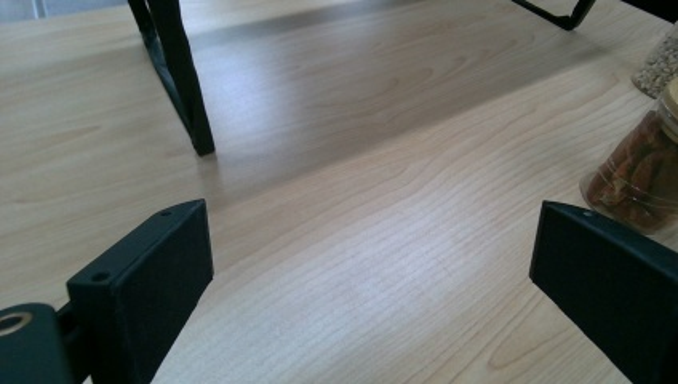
Along the camera's viewing axis, the surface at [40, 204] is 24.1 cm out.
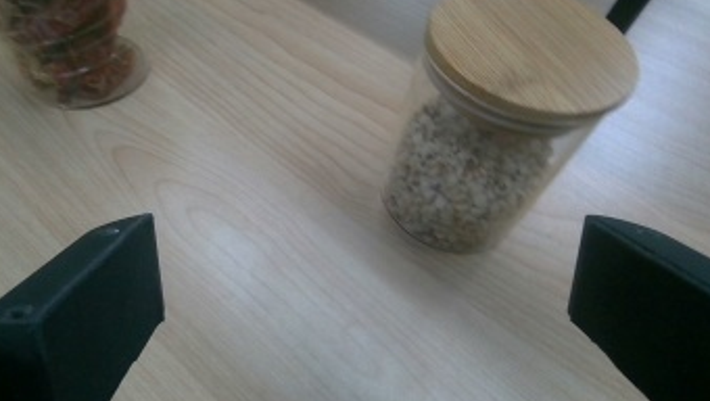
Along the camera's viewing axis, the surface at [379, 63] is 30.7 cm out.
